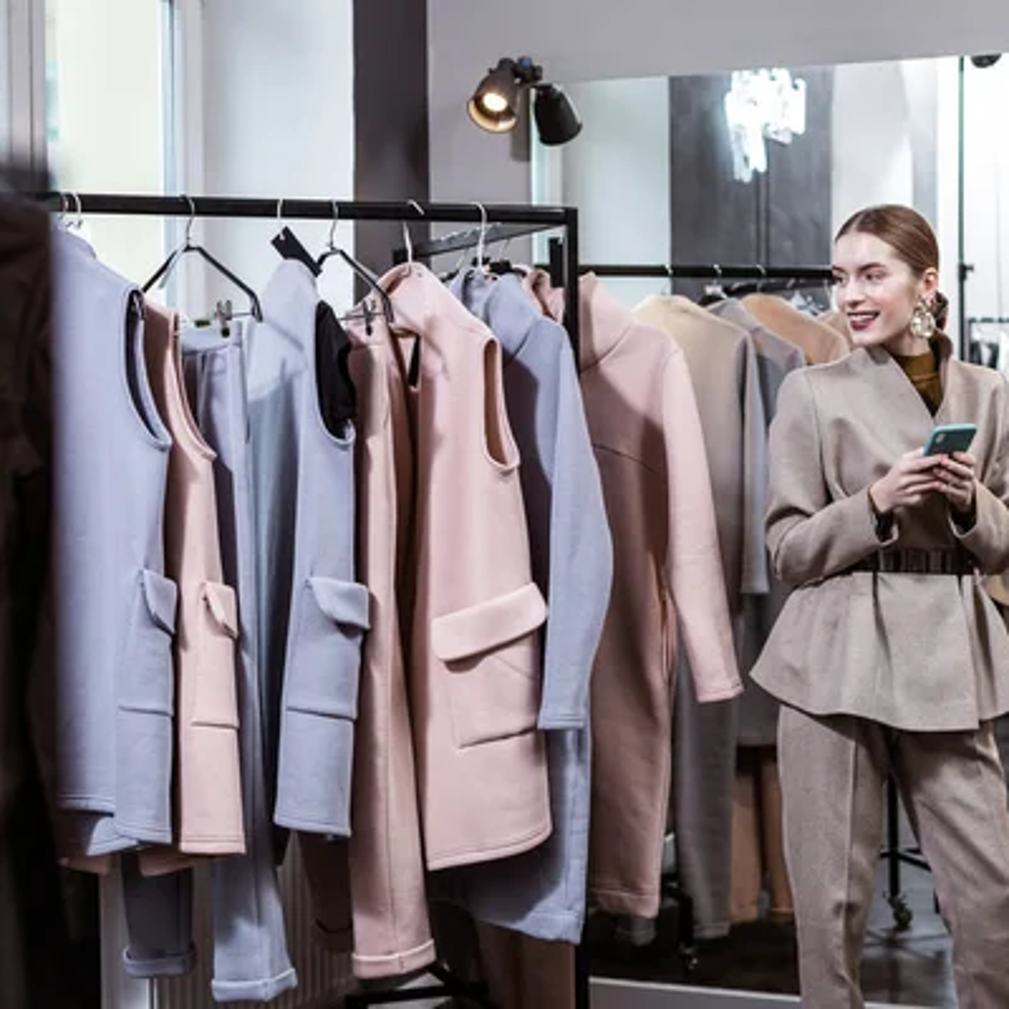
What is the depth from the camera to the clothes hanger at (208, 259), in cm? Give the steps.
Edges: (140, 289), (263, 317)
Physical size parallel to the image plane: about 18.5 cm
Size in pixels = sqrt((263 - 140)^2 + (317 - 289)^2) = 126 px
Focal length: about 1650 px
Depth = focal length * physical size / size in pixels = 1650 * 18.5 / 126 = 242.3 cm
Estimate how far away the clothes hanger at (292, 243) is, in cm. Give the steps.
Edges: (277, 207), (319, 276)
Physical size parallel to the image plane: about 12.1 cm
Size in pixels = sqrt((319 - 277)^2 + (276 - 207)^2) = 81 px
Depth = focal length * physical size / size in pixels = 1650 * 12.1 / 81 = 246.5 cm
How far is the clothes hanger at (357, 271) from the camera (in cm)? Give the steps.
Edges: (329, 202), (393, 322)
Physical size parallel to the image plane: about 20.4 cm
Size in pixels = sqrt((393 - 329)^2 + (322 - 202)^2) = 136 px
Depth = focal length * physical size / size in pixels = 1650 * 20.4 / 136 = 247.5 cm
